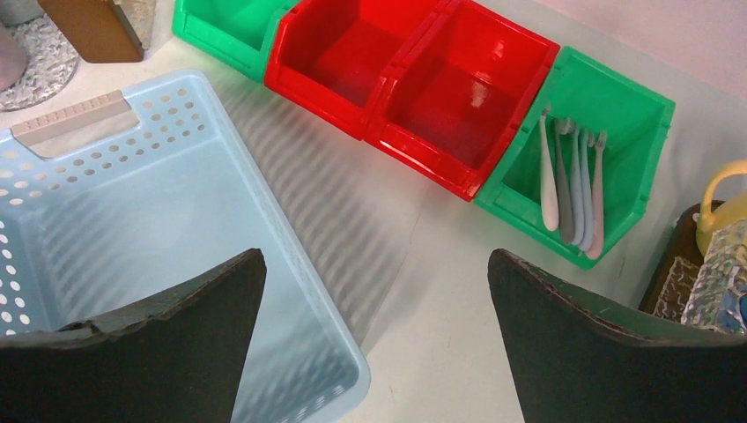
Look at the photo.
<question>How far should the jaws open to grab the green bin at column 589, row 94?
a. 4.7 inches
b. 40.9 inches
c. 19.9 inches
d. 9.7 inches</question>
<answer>a</answer>
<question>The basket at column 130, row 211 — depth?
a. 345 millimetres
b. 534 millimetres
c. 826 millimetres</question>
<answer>a</answer>
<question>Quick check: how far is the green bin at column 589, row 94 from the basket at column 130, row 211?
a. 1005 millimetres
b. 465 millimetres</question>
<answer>b</answer>
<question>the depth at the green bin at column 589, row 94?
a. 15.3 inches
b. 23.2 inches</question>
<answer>a</answer>
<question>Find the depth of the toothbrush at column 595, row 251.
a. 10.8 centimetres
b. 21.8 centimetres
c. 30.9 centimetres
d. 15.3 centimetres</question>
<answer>c</answer>
